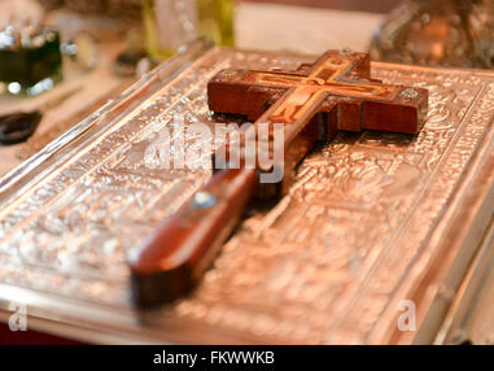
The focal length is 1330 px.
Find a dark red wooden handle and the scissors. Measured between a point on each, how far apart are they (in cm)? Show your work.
Dark red wooden handle: pixel (189, 239), depth ≈ 59.3 cm
Scissors: pixel (14, 123), depth ≈ 85.3 cm
Offset across the image ≈ 13.1 cm
Depth offset = 85.3 - 59.3 = 26.0 cm
Straight-line distance = √(offset across the image² + depth offset²) = √(13.1² + 26.0²) = 29.1 cm
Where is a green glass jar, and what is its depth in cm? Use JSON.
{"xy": [23, 60], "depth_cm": 90.7}
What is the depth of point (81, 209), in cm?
65.5
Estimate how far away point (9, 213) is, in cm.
65.7
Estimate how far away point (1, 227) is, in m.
0.647
